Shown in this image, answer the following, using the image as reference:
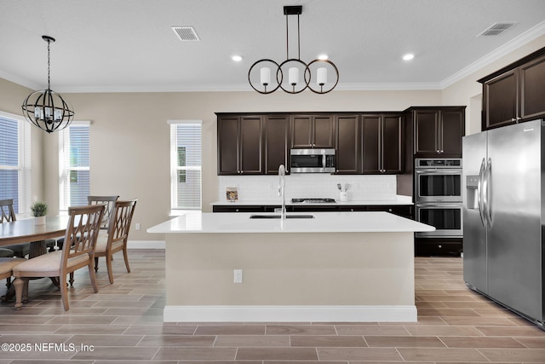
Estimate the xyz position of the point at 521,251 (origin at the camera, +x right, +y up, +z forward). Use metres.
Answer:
(2.13, -0.59, 2.75)

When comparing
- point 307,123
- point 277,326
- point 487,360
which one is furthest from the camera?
point 307,123

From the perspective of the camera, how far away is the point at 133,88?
5652 mm

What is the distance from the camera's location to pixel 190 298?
279 cm

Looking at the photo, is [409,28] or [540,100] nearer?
[540,100]

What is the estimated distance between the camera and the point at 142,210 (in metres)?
5.74

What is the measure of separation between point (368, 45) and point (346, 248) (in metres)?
2.63

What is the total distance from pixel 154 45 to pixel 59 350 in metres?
3.34

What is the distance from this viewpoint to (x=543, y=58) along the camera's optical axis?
108 inches

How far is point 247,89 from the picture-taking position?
18.5 feet

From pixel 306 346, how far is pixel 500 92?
3089 mm

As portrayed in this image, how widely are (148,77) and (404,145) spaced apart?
430 centimetres

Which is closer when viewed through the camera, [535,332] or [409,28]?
[535,332]

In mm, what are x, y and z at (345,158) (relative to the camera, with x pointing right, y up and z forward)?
(1214, 398, 5359)

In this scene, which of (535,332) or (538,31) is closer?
(535,332)

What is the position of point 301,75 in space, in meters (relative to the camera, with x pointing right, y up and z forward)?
(0.45, 1.68, 5.07)

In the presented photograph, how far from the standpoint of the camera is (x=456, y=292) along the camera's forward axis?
136 inches

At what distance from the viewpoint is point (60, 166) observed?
5.83 m

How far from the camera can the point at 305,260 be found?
2.79 meters

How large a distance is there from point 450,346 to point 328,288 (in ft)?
3.19

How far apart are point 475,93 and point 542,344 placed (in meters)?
3.61

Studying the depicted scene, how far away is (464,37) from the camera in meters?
3.78

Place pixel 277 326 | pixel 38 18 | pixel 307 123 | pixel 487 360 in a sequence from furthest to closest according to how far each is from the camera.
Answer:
pixel 307 123 > pixel 38 18 > pixel 277 326 > pixel 487 360
